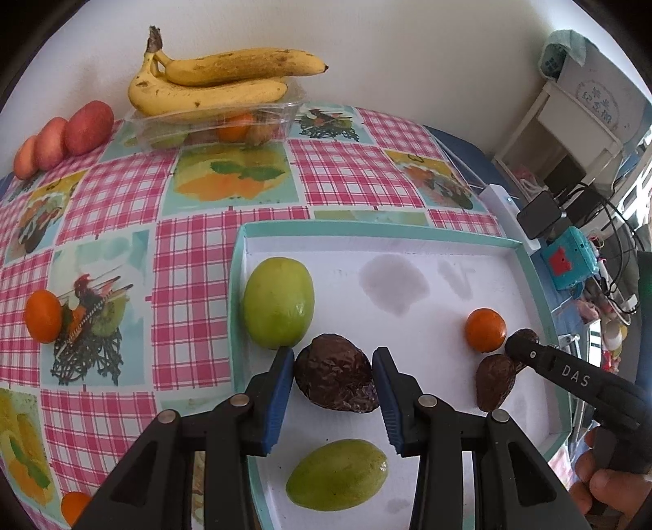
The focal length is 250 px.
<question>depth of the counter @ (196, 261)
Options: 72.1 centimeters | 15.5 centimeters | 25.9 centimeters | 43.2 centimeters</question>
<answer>15.5 centimeters</answer>
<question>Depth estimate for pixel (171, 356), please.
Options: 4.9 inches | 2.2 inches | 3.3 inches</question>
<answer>4.9 inches</answer>
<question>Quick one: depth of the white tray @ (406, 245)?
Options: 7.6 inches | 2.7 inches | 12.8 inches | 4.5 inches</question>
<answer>7.6 inches</answer>
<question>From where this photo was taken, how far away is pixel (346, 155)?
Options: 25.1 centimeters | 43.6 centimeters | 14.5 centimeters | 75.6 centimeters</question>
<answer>25.1 centimeters</answer>
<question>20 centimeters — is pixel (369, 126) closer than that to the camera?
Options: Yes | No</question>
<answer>No</answer>
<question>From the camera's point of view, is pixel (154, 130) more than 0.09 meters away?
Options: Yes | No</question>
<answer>Yes</answer>
